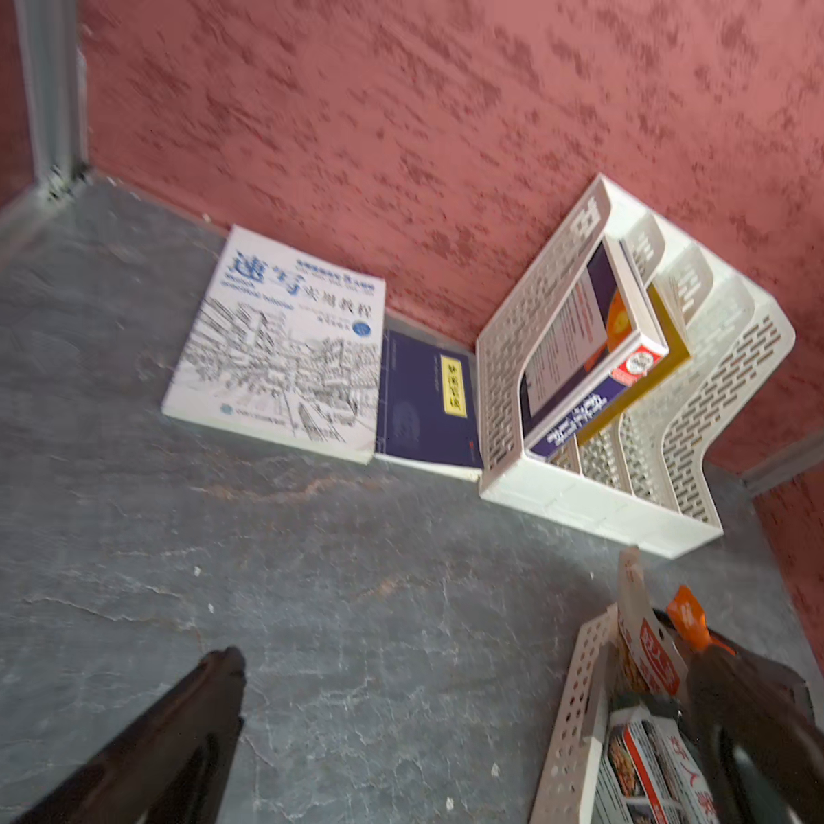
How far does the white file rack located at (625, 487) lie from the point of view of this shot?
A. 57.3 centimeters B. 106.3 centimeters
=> A
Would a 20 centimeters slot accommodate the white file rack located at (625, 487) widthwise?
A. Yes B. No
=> B
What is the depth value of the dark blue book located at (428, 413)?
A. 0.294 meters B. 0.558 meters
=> B
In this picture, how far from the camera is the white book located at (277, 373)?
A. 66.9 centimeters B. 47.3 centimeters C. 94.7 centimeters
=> B
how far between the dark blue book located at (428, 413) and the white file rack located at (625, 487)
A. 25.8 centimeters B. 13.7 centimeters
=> A
